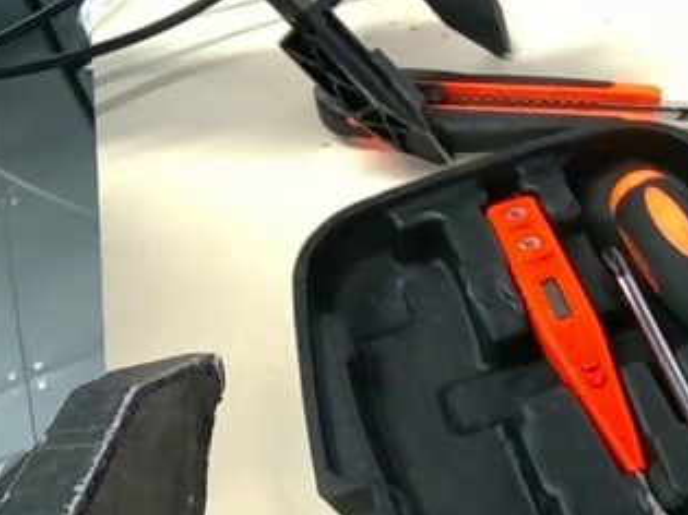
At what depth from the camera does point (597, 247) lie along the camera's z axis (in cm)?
26.8

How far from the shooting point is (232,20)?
0.437 metres

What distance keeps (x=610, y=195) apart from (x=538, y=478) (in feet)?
0.354

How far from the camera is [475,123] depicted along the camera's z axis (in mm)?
326

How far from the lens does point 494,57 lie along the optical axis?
1.218ft

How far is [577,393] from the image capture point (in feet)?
0.741

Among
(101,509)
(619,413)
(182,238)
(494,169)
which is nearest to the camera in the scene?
(101,509)

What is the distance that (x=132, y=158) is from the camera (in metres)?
0.382

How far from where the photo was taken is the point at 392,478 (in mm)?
229

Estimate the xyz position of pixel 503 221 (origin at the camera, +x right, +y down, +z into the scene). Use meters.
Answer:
(0.050, -0.011, 0.272)

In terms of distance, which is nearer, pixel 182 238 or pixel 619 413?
pixel 619 413

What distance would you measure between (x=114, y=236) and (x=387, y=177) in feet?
0.356

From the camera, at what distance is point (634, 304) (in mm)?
242

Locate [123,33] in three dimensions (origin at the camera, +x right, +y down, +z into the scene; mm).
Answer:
(-106, -108, 453)

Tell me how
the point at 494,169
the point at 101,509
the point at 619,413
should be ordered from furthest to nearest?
the point at 494,169
the point at 619,413
the point at 101,509

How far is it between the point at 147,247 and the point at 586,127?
168 mm

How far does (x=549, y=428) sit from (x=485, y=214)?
0.085 m

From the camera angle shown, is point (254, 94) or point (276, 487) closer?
point (276, 487)

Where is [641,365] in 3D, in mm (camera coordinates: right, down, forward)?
(81, 29, 229)

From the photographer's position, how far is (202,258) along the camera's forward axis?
12.93 inches

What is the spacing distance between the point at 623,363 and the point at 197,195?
0.187 meters

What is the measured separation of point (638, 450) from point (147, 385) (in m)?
0.163
